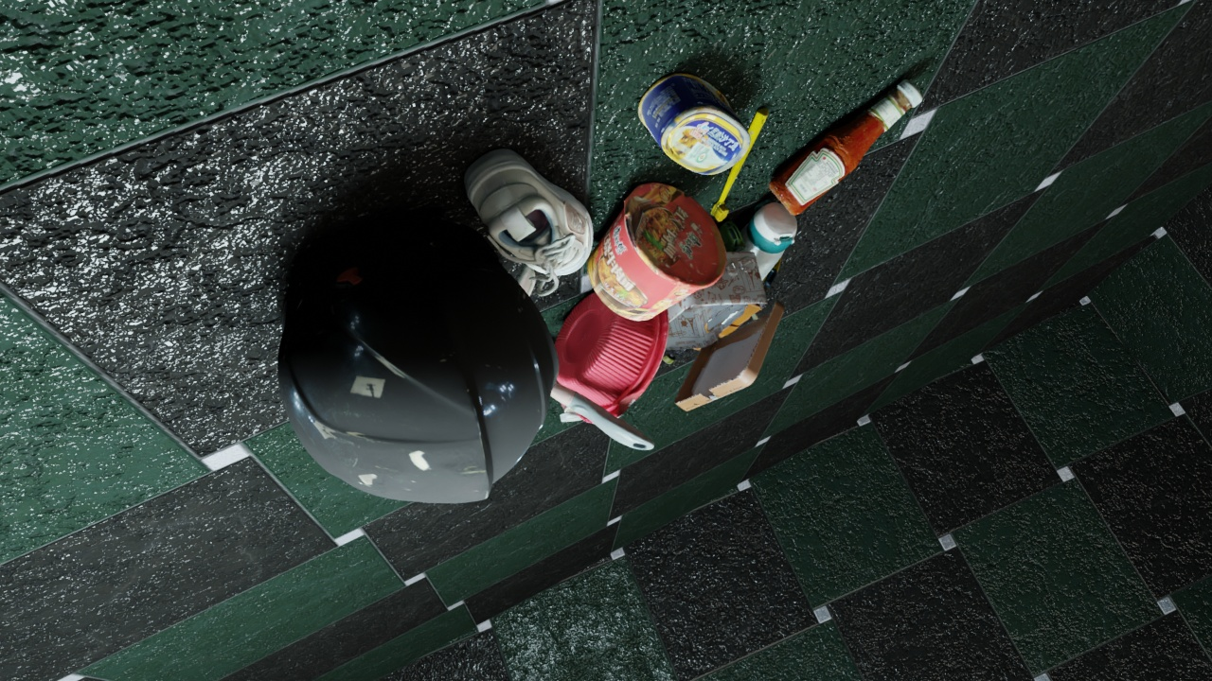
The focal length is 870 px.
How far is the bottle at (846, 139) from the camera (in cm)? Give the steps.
Opposite edges: (778, 200), (917, 89)
True size across the view ≈ 22.1 cm
Size in the image = √((917 - 778)² + (200 - 89)²) = 178 px
Distance from the camera = focal length × true size / size in the image = 870 × 22.1 / 178 = 108.0 cm
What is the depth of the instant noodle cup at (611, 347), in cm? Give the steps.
Opposite edges: (665, 310), (613, 415)
True size across the view ≈ 15.1 cm
Size in the image = √((665 - 613)² + (415 - 310)²) = 117 px
Distance from the camera = focal length × true size / size in the image = 870 × 15.1 / 117 = 112.3 cm
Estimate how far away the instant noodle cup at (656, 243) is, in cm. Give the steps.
Opposite edges: (693, 198), (621, 316)
True size across the view ≈ 15.9 cm
Size in the image = √((693 - 621)² + (316 - 198)²) = 138 px
Distance from the camera = focal length × true size / size in the image = 870 × 15.9 / 138 = 100.2 cm
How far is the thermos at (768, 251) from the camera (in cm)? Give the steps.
Opposite edges: (777, 201), (722, 337)
True size across the view ≈ 20.6 cm
Size in the image = √((777 - 722)² + (337 - 201)²) = 147 px
Distance from the camera = focal length × true size / size in the image = 870 × 20.6 / 147 = 121.9 cm
